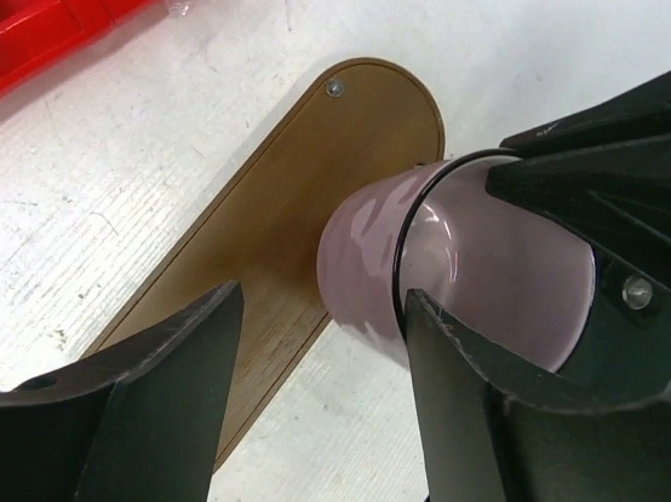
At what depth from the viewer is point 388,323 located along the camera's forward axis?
0.158m

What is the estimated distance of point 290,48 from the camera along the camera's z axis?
0.309 m

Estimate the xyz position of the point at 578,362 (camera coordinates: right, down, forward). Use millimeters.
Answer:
(197, 90, 384)

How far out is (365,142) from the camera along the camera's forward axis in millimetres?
298

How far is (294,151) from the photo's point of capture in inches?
11.21

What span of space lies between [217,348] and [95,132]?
21.2 centimetres

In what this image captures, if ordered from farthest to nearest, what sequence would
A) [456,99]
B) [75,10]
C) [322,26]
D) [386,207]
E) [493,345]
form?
1. [456,99]
2. [322,26]
3. [75,10]
4. [386,207]
5. [493,345]

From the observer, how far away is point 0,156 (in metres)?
0.263

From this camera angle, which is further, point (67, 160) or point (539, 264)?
point (67, 160)

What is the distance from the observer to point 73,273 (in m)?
0.275

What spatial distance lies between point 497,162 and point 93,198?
0.227 metres

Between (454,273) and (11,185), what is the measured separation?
248 millimetres

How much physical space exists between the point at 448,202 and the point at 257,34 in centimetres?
17.5

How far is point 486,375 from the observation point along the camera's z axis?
7.9 centimetres

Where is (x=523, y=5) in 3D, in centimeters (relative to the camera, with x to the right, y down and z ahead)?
(14.6, -19.0, 36.2)

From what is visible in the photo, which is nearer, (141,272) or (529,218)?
(529,218)

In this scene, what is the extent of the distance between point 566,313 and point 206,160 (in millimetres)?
219

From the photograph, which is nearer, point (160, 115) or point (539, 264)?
point (539, 264)

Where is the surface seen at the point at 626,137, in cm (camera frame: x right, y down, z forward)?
(9.1, -3.5, 14.6)

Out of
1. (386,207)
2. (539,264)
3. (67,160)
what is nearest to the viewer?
(386,207)

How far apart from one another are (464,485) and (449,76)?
32.0cm

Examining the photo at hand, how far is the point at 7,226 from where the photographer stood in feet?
0.869

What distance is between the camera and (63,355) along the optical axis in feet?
0.902
